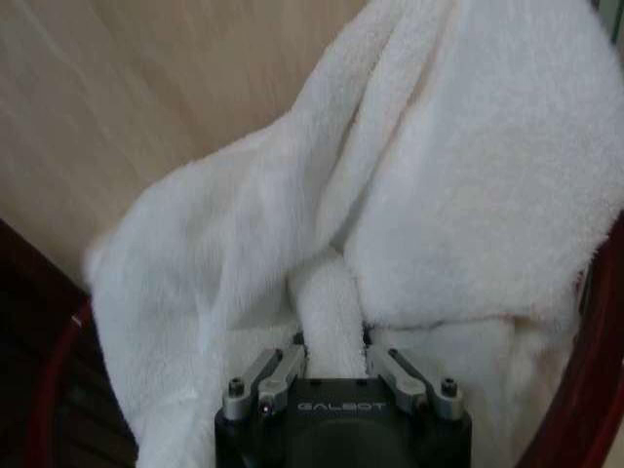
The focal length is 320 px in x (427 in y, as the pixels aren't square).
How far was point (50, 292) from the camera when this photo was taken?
0.837ft

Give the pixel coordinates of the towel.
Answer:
(409, 196)

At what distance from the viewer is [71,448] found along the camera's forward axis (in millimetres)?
232

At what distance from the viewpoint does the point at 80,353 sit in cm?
26.1
